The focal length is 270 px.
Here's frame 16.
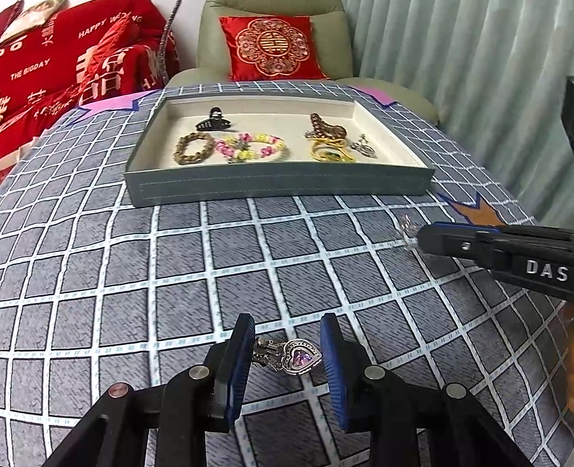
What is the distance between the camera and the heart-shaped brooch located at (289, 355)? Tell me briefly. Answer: Maybe 12.7cm.
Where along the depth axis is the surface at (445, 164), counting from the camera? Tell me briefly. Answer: The depth is 35.4cm.
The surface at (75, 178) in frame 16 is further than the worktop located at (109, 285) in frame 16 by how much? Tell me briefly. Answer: Just about 8.2cm.
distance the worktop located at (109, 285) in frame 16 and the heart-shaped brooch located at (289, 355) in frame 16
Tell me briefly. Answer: Best guess: 12.6cm.
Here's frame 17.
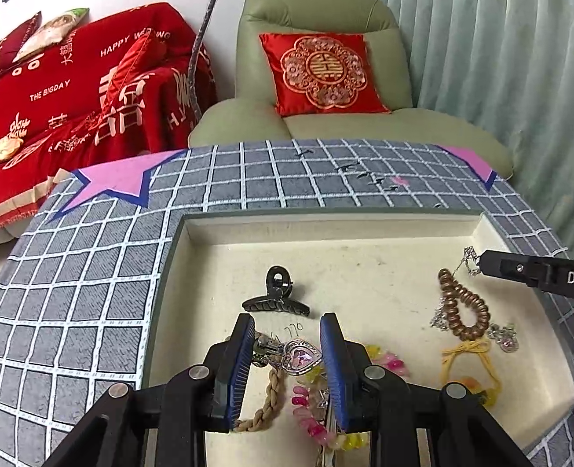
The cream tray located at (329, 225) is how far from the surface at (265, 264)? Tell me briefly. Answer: The distance is about 6.1cm.
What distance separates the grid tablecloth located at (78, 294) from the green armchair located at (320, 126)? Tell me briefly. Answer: approx 73.7cm
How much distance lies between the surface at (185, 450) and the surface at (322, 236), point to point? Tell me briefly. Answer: Approximately 19.9cm.
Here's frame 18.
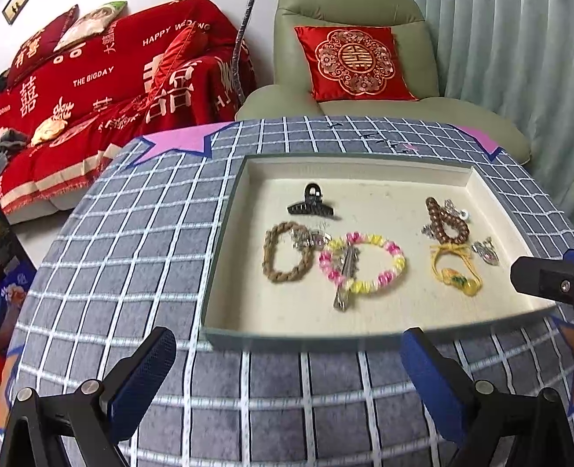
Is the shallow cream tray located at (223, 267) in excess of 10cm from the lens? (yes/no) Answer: yes
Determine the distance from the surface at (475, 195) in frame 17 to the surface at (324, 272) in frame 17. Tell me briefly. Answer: ~28.3cm
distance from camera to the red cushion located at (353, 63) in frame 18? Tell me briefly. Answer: The camera is 85.8cm from the red cushion located at (353, 63) in frame 18.
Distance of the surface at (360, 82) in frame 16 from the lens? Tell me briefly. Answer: It's 102.5cm away.
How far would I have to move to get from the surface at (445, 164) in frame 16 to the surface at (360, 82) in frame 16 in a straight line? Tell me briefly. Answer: Best guess: 87.3cm.
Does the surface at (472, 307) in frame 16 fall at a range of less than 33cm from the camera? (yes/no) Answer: yes
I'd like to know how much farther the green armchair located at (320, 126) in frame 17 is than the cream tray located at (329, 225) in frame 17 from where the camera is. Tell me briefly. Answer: About 53.5cm further away.
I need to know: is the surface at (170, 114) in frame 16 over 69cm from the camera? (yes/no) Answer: no
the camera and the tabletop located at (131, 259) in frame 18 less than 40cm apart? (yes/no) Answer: yes
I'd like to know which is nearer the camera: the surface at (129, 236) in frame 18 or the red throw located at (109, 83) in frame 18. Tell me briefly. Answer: The surface at (129, 236) in frame 18 is the nearer one.
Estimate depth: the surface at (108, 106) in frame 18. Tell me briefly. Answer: I'd estimate 111.3cm.
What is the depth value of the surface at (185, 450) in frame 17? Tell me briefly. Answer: Looks like 4.2cm.
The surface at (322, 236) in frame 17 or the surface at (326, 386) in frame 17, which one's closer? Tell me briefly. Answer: the surface at (326, 386) in frame 17
